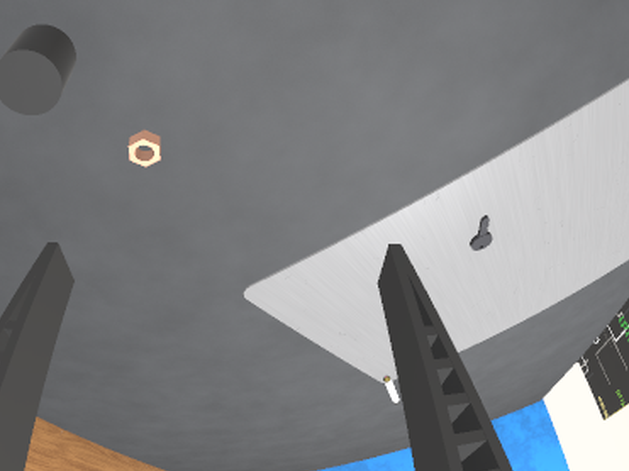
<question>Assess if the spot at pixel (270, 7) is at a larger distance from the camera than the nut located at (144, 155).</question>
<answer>no</answer>
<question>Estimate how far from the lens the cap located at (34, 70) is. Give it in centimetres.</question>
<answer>14.4 cm</answer>
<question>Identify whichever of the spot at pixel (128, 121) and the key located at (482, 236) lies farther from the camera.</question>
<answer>the key located at (482, 236)</answer>
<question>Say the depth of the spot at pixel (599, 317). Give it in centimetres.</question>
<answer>62.9 cm</answer>
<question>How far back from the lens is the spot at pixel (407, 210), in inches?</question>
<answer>11.9 in</answer>
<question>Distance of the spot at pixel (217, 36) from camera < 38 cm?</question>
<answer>yes</answer>
